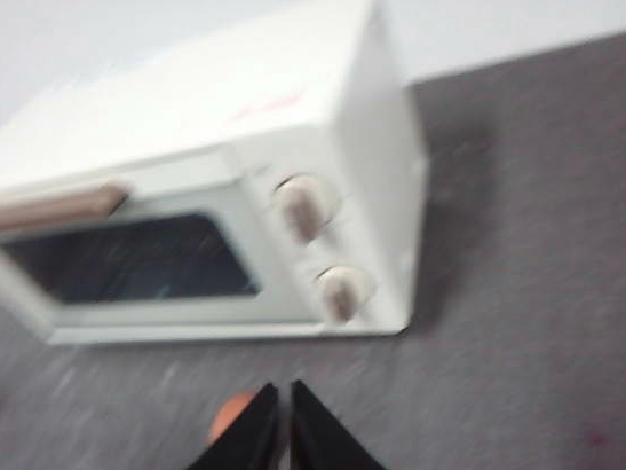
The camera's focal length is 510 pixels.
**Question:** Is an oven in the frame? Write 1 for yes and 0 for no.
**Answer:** 1

